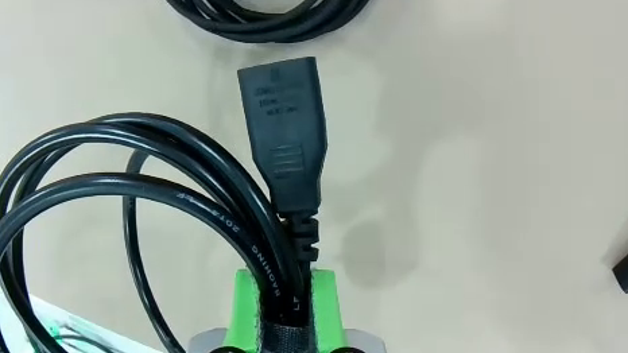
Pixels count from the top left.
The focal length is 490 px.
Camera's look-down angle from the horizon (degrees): 67
